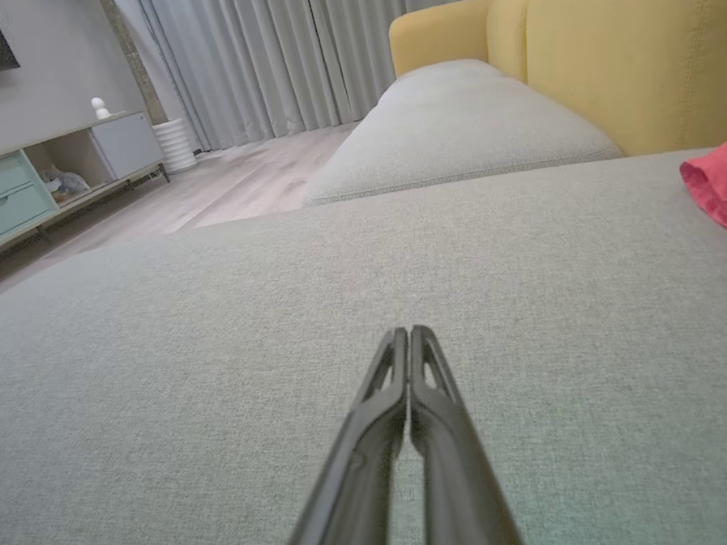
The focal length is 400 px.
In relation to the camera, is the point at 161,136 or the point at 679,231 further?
the point at 161,136

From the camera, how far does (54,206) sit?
7.254ft

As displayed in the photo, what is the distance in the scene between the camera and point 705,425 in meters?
0.145

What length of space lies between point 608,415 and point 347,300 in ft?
0.564

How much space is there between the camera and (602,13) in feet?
2.296

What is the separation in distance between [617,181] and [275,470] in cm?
36.6

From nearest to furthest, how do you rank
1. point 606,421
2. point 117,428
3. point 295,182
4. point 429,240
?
point 606,421 → point 117,428 → point 429,240 → point 295,182

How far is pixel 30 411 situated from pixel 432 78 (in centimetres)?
180.8

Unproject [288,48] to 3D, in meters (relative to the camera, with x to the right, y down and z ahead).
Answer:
(-0.616, -1.882, 3.586)

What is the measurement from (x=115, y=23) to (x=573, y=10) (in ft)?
10.854

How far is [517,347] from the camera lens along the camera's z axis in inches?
7.99

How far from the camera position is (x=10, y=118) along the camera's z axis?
2.401m

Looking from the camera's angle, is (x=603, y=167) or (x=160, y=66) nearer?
(x=603, y=167)

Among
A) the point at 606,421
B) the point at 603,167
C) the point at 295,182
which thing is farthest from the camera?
the point at 295,182

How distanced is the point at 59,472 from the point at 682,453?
1.019ft

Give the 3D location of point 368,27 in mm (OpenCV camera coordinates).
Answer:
(49, -1993, 3427)

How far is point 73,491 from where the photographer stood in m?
0.211

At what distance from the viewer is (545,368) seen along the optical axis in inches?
7.38

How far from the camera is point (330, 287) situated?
0.972 ft

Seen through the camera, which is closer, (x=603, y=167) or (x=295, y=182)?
(x=603, y=167)

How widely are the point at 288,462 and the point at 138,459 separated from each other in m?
0.088

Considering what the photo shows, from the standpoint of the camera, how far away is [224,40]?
3632 mm

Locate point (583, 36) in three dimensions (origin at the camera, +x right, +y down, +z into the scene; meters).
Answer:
(0.454, -0.489, 0.816)
